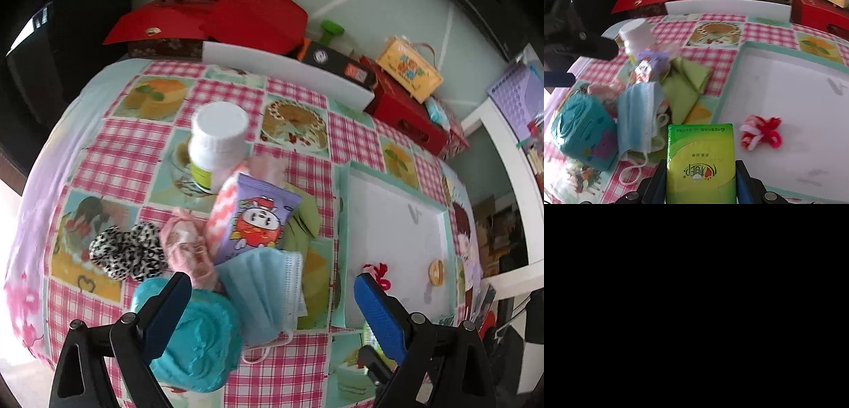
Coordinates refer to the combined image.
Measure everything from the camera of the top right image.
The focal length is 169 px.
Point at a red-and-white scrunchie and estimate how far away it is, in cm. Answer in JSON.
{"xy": [762, 136], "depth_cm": 17.7}
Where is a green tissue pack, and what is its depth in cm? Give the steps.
Location: (701, 168)
Edge pixels: (666, 171), (735, 169)
Span in the image = √((735 − 666)² + (171 − 169)²) = 69 px
Physical span ≈ 4.3 cm
Distance from the camera = focal length × physical span / span in the image = 169 × 4.3 / 69 = 10.5 cm
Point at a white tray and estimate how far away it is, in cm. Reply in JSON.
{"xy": [819, 101], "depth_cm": 20.7}
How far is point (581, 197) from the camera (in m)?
0.186
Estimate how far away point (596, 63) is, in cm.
36.2
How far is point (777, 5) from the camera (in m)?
0.355
